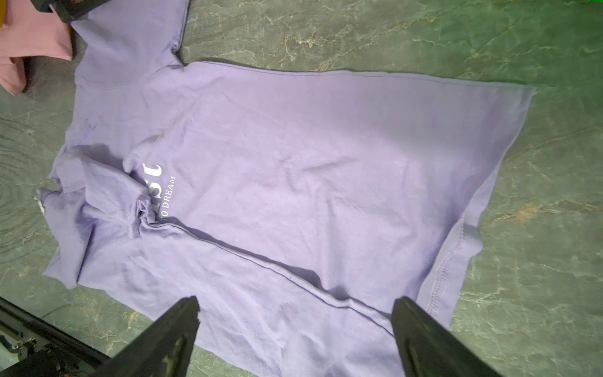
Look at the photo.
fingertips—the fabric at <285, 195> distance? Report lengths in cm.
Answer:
16.9 centimeters
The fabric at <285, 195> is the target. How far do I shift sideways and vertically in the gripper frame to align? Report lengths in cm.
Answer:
left: 1.3 centimeters / down: 3.5 centimeters
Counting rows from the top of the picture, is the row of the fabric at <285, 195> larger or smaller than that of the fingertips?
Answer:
smaller
